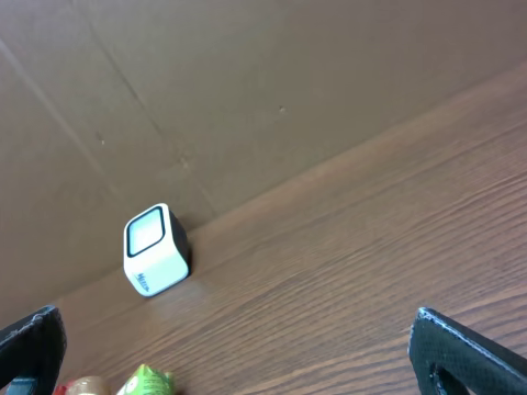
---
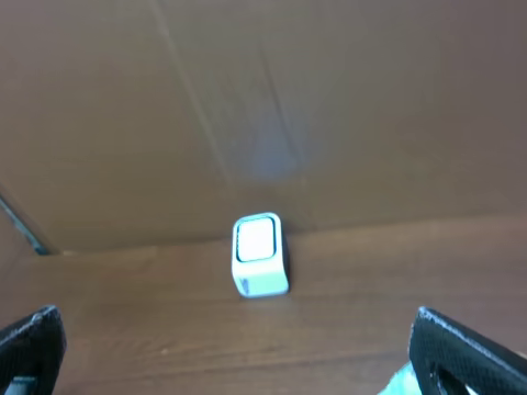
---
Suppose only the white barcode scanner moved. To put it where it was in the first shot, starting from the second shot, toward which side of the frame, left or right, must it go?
left
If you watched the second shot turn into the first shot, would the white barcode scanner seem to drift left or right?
left
